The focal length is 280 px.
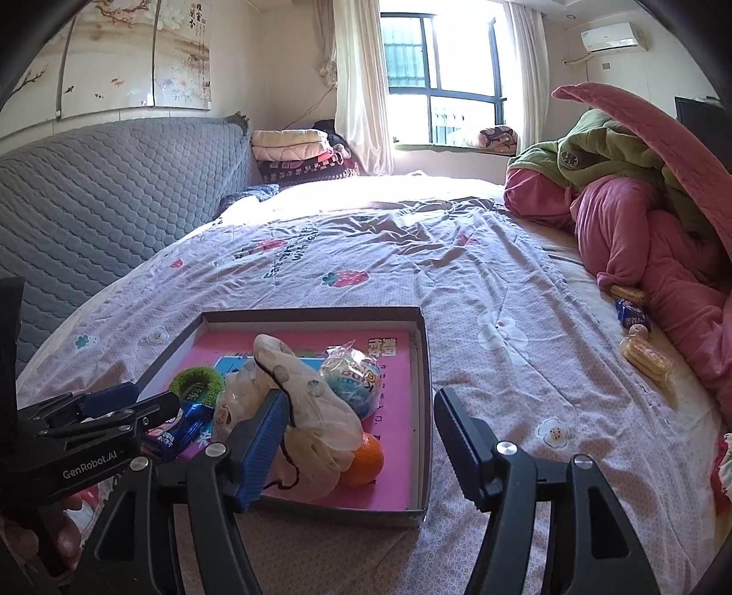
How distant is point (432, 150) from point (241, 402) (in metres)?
2.868

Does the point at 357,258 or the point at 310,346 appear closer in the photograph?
the point at 310,346

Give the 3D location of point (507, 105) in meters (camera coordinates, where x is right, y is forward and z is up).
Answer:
(1.685, 2.239, 2.506)

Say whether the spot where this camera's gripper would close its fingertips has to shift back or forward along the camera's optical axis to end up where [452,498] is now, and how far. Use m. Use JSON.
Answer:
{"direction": "forward", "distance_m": 0.026}

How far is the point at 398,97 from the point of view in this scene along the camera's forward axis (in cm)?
249.6

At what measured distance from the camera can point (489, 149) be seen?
2222 mm

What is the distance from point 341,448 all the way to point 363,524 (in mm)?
62

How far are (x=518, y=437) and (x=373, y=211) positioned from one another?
698 mm

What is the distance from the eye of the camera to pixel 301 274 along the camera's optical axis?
1.565ft

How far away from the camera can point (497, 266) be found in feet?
1.462

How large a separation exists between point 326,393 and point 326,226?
602 millimetres

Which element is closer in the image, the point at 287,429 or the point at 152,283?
the point at 287,429

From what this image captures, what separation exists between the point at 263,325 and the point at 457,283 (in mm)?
288

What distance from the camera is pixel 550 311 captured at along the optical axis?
12.64 inches

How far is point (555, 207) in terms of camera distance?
2.028ft

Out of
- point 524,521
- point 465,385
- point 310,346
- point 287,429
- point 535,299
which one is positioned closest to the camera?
point 524,521

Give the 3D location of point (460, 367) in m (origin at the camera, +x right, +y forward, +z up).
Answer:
(0.096, 0.263, -0.046)

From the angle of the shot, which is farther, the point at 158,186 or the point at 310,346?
the point at 158,186

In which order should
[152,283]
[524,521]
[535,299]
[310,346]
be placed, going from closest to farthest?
1. [524,521]
2. [310,346]
3. [535,299]
4. [152,283]

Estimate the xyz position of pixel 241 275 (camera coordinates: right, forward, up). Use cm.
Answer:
(-23.1, 49.5, 8.6)

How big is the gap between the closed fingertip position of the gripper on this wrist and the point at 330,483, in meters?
0.056

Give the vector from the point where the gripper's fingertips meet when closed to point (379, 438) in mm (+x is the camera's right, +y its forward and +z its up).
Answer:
(12, 75, -54)

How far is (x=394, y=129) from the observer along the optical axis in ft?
8.648

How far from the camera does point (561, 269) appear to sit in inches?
17.58

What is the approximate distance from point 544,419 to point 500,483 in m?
0.184

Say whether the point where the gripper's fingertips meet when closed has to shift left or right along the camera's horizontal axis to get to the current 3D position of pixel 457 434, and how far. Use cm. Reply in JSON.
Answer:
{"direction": "right", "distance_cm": 3.1}

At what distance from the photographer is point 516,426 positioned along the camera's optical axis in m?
0.196
